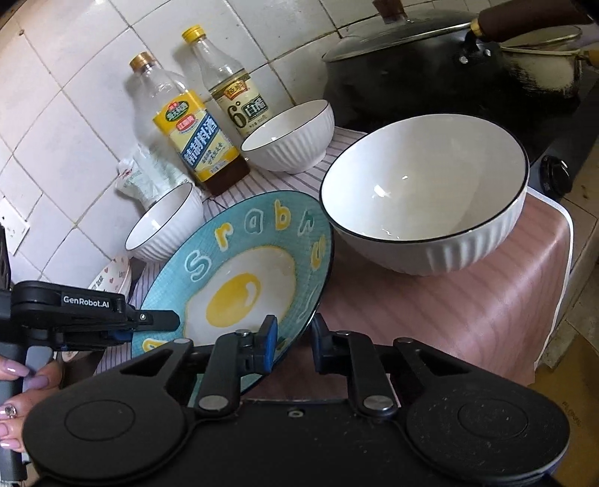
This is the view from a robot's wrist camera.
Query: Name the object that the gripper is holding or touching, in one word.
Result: Plate
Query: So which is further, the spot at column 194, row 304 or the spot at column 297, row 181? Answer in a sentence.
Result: The spot at column 297, row 181 is further away.
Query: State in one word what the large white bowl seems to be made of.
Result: Ceramic
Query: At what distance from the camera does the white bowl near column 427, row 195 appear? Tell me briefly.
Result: Somewhere near 0.167 m.
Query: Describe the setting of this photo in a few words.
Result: A kitchen with tiled walls
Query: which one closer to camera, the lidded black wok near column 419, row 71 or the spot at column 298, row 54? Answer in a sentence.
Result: The lidded black wok near column 419, row 71 sits closer.
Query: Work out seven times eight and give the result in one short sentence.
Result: Seven times eight is fifty-six.
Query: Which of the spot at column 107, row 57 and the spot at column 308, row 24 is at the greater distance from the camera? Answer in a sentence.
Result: My answer is the spot at column 308, row 24.
